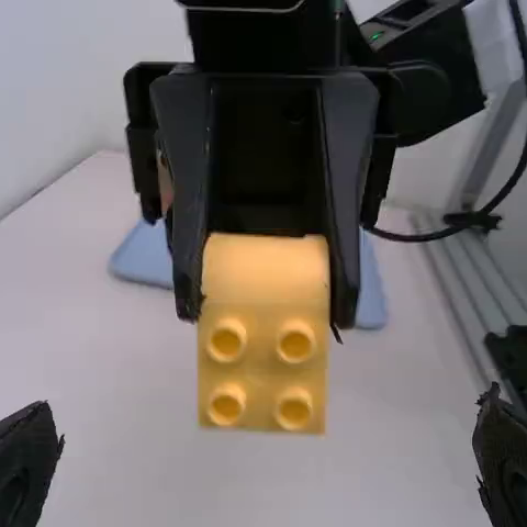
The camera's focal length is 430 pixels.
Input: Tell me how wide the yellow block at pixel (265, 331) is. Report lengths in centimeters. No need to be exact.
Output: roughly 3 cm
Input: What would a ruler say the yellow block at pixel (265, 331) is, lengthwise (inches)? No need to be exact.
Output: Best guess, 2 in.
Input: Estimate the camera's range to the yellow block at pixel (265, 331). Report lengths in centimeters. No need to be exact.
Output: Estimated at 10 cm.
